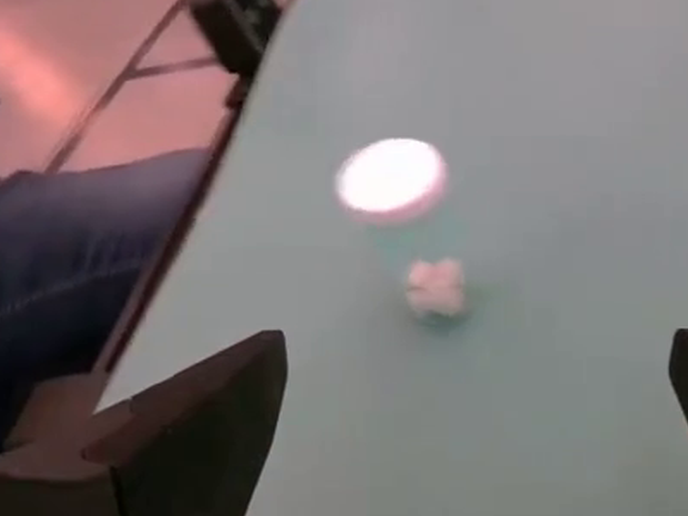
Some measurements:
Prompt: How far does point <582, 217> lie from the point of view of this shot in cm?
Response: 18.3 cm

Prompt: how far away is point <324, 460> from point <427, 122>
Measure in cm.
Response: 14.9 cm

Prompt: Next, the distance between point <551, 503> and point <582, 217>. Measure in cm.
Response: 9.5 cm

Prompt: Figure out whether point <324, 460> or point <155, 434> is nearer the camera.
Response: Point <155, 434>

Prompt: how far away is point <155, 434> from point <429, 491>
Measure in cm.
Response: 10.4 cm

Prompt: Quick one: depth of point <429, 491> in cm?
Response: 15.1 cm

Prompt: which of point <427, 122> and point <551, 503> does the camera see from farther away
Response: Point <427, 122>

